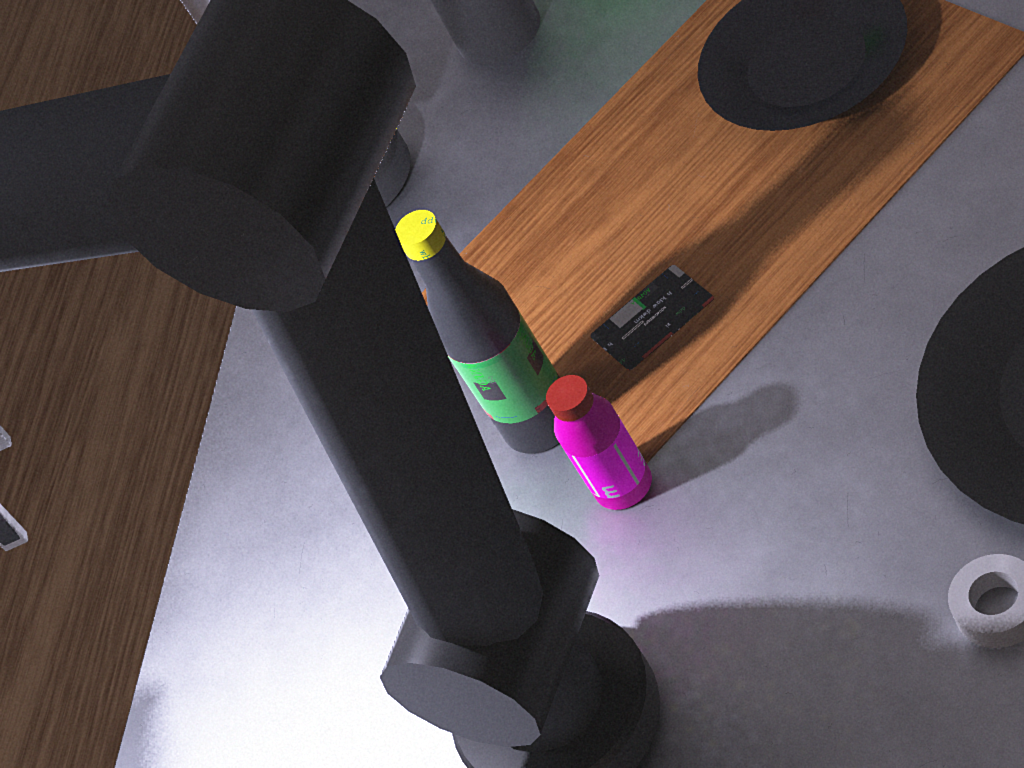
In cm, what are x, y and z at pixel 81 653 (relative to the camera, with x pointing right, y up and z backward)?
(-51.1, -32.0, -272.2)

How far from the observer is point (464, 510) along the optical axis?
4.204 feet

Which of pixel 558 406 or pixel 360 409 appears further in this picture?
pixel 558 406

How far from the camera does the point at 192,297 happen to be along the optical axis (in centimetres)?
301.7

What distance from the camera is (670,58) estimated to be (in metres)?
1.89

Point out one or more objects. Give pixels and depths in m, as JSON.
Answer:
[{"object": "plate", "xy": [798, 59], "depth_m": 1.827}]

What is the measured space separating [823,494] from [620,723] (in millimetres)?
223

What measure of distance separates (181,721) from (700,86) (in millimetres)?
642

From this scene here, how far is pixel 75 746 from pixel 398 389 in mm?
1586

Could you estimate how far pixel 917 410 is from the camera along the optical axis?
61.73 inches

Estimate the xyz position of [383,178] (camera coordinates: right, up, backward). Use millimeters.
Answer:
(-106, 170, -1897)

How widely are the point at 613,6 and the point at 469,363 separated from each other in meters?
0.47

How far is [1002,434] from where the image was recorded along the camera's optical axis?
1546 millimetres

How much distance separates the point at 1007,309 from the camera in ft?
5.25

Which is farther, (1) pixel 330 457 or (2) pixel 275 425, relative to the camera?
(2) pixel 275 425

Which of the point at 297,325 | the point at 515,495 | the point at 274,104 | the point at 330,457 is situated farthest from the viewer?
the point at 515,495

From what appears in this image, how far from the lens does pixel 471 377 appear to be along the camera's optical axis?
5.350ft

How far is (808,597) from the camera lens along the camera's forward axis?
153.5 cm
